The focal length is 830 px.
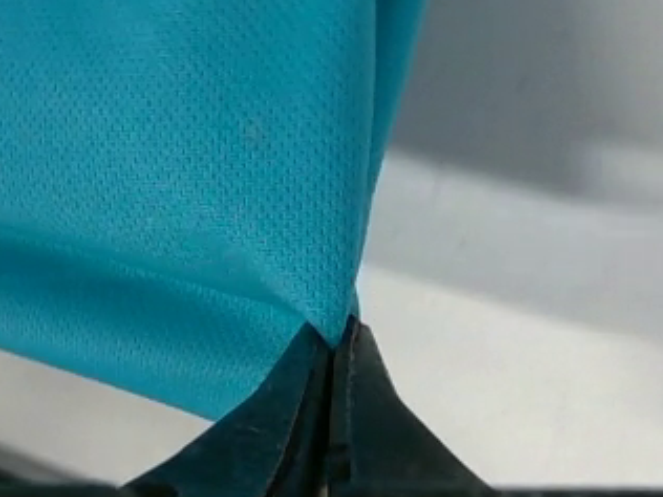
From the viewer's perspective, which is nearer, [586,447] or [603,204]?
[603,204]

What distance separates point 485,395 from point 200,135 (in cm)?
12.8

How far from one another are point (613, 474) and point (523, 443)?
0.027 metres

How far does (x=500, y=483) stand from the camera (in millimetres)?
253

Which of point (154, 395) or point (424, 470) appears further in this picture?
point (154, 395)

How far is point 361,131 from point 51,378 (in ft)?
0.861

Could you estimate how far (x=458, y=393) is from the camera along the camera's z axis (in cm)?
24.4

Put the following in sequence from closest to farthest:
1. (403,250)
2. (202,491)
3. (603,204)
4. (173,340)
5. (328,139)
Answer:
(202,491) < (328,139) < (173,340) < (603,204) < (403,250)

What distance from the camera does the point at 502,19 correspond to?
18.2 centimetres

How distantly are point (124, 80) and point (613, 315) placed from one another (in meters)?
0.129

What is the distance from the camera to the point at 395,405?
101 millimetres

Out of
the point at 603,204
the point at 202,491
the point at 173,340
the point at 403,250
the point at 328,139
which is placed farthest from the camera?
the point at 403,250

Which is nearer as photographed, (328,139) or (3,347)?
(328,139)

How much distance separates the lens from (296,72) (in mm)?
143

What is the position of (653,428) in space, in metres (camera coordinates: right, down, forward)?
(0.085, 0.048, 0.215)

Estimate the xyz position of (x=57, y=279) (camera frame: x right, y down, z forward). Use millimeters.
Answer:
(-60, 7, 182)

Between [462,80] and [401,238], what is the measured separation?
0.166 ft

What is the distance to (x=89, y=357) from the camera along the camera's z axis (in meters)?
0.180

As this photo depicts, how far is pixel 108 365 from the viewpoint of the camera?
17.8cm

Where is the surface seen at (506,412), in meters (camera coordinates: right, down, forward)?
(0.051, 0.047, 0.238)

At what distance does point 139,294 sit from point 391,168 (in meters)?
0.077

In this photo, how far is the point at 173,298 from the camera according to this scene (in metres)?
0.170

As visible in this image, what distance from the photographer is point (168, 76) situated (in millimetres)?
154
